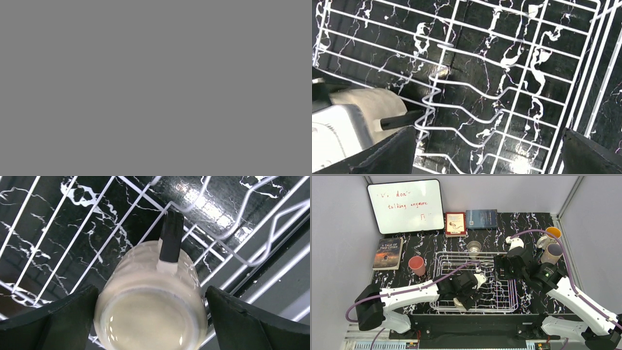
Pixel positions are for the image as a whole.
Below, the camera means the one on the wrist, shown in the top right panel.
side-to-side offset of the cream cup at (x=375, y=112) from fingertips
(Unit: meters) Best guess: 0.125 m left.
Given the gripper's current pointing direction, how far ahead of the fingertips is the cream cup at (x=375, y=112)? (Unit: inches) Around 4.1 in to go.
